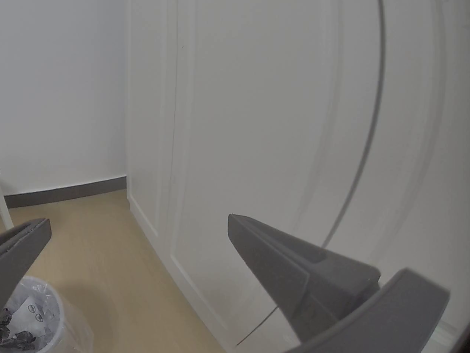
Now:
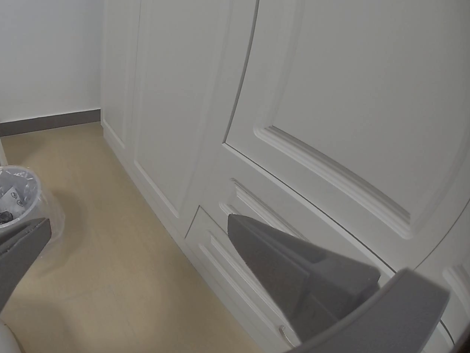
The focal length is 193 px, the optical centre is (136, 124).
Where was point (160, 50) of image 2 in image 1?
[209, 144]
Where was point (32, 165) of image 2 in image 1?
[50, 248]
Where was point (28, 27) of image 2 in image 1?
[43, 93]
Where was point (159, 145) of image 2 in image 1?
[207, 253]
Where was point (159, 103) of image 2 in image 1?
[208, 208]
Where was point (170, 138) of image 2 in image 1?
[223, 252]
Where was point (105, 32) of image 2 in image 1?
[128, 99]
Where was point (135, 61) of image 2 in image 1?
[171, 146]
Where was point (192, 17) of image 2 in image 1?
[263, 111]
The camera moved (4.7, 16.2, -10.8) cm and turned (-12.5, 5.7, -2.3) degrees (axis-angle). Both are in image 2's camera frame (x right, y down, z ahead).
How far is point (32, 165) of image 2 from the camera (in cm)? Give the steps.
Same point in image 1: (50, 248)
Lens distortion: too large to triangulate
Depth by eye ≈ 89.1 cm
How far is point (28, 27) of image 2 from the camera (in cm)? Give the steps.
Same point in image 1: (43, 93)
Lens distortion: too large to triangulate
Depth by eye ≈ 90.1 cm
